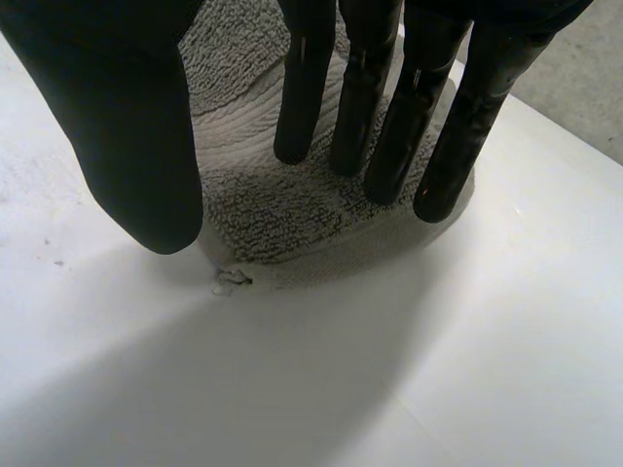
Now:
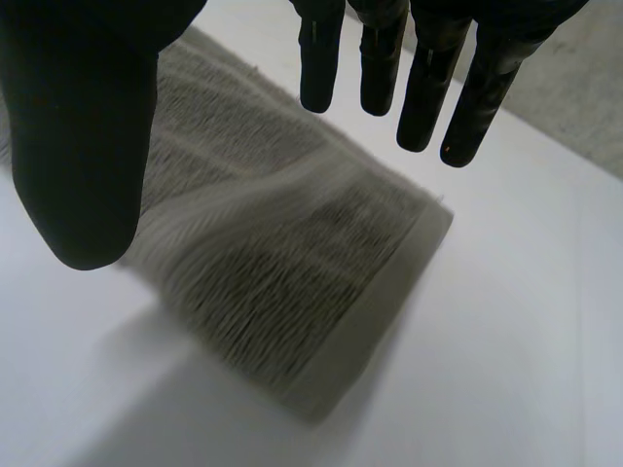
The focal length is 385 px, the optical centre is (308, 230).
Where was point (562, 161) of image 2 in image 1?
out of view
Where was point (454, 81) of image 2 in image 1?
[540, 115]
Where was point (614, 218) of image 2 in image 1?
out of view
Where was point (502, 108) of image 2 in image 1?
[601, 152]
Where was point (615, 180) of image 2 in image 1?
out of view
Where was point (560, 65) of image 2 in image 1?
out of view
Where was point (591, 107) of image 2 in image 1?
out of view
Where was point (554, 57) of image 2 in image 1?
out of view
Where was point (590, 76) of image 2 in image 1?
out of view
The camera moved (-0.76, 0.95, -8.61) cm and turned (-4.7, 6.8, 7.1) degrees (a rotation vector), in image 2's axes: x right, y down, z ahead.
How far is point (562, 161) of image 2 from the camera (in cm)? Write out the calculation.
Match in image 1: out of view, so can't triangulate
Depth by eye ~ 55.5 cm
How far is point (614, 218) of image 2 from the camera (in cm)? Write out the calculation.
Match in image 1: out of view, so can't triangulate
Depth by eye ~ 50.4 cm
